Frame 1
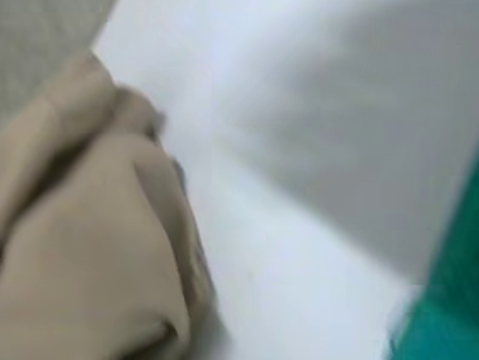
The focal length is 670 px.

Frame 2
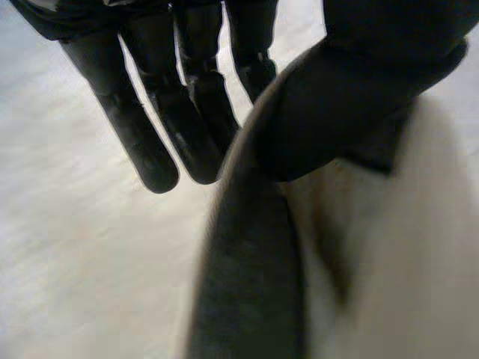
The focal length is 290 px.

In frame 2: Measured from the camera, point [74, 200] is 666 millimeters away.
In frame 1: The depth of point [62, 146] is 288 millimeters.
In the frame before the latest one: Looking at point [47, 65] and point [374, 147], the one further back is point [47, 65].
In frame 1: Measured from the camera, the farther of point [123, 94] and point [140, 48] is point [140, 48].
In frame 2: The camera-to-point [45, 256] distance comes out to 620 millimeters.
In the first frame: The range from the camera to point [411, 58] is 207 millimeters.
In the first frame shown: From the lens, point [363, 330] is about 183 millimeters away.
